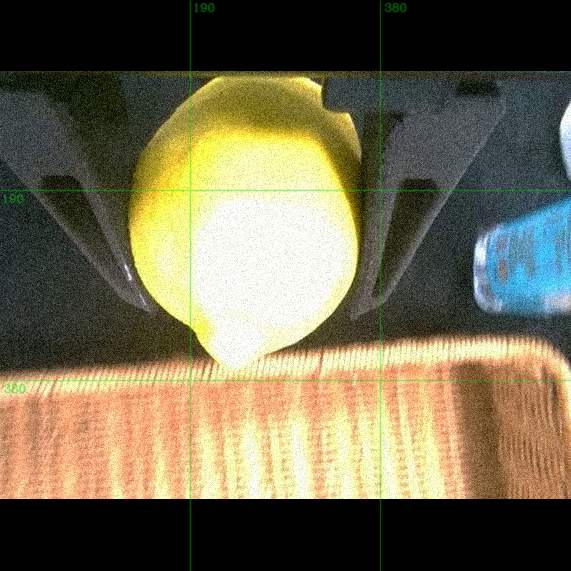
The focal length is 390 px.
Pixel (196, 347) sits 253 mm from the camera.
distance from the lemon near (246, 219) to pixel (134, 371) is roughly 130 mm
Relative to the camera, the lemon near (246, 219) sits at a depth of 87 mm.
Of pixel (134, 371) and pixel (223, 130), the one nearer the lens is pixel (223, 130).
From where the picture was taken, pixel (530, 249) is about 212 mm away.
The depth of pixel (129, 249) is 109 mm.
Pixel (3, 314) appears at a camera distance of 246 mm.
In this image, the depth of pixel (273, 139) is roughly 90 mm.
